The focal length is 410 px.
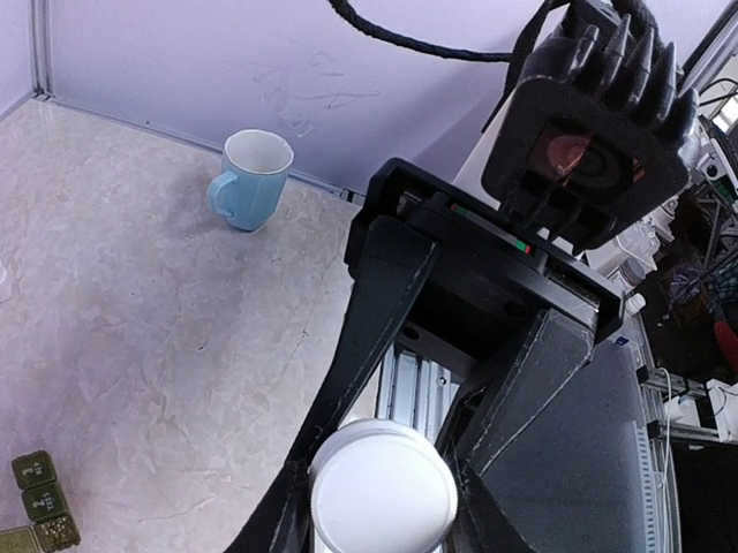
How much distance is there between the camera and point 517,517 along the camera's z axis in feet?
1.33

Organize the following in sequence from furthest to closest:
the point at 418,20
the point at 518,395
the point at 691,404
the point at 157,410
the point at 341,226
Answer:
the point at 691,404
the point at 341,226
the point at 418,20
the point at 157,410
the point at 518,395

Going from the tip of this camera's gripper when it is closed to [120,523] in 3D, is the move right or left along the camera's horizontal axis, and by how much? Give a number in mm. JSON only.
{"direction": "left", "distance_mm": 223}

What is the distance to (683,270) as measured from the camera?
255.7cm

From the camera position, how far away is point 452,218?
0.13m

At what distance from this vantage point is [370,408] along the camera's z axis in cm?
43.3

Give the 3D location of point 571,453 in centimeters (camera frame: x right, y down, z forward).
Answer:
(28.1, 24.6, 48.6)

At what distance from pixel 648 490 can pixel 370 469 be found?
27.36 inches

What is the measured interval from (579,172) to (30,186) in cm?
62.3

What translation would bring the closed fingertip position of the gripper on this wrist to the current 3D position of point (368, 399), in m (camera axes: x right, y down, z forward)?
(-0.004, 0.084, 0.344)

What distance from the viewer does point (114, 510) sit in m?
0.27

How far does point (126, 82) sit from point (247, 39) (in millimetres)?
249

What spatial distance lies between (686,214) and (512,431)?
411.4 cm

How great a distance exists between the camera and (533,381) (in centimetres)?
10.4

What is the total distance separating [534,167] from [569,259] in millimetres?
62

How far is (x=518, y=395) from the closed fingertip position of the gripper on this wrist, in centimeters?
4.4

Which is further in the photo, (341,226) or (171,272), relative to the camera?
(341,226)

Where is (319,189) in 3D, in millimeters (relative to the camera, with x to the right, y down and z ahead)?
(-81, -141, 645)

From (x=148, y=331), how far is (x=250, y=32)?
43.1cm

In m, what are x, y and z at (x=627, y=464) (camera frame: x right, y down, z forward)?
(0.408, 0.298, 0.509)

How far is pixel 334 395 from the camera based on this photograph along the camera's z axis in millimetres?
106

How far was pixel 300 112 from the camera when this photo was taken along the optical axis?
0.60 meters

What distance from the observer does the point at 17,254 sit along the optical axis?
0.36 m

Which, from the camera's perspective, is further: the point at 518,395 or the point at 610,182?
the point at 518,395

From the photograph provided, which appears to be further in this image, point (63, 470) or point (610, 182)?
point (63, 470)

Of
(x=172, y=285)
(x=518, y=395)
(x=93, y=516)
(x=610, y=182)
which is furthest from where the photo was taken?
(x=172, y=285)

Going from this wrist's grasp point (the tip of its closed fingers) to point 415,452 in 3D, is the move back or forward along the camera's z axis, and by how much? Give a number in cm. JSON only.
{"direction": "back", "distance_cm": 2.2}
